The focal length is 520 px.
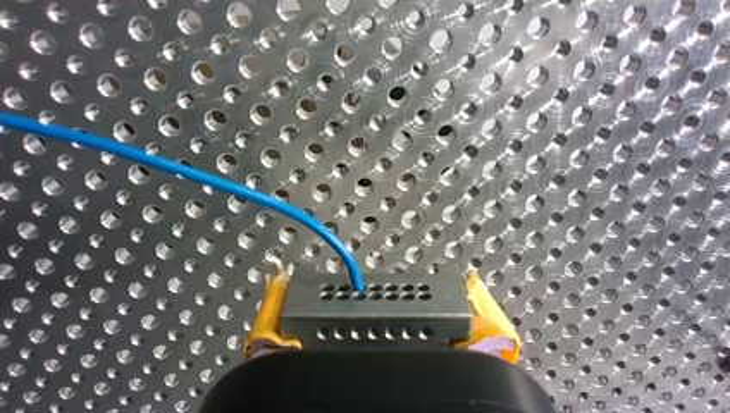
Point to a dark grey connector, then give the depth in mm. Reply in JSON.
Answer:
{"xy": [377, 315], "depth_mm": 110}

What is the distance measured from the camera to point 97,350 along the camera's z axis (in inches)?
10.98

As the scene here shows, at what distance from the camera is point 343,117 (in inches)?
8.98

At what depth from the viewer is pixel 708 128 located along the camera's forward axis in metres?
0.24

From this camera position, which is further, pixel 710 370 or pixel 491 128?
pixel 710 370

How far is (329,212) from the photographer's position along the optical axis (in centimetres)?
24.9

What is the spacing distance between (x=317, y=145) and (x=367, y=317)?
0.455 feet

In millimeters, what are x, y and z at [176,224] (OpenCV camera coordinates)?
(-91, 2, 248)

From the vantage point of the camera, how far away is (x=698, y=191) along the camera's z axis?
0.824 feet

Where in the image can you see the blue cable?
[173,166]

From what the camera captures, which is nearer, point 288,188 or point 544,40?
point 544,40

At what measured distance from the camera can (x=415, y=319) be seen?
0.360 ft

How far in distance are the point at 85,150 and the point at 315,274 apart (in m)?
0.16

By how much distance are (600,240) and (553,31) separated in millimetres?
106

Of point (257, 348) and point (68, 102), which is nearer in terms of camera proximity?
point (257, 348)

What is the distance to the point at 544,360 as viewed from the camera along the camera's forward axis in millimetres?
294

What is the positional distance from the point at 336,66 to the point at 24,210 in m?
0.16

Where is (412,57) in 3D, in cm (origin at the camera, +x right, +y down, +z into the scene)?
(1.9, -6.9, 21.8)

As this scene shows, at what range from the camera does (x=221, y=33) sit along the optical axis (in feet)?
0.69
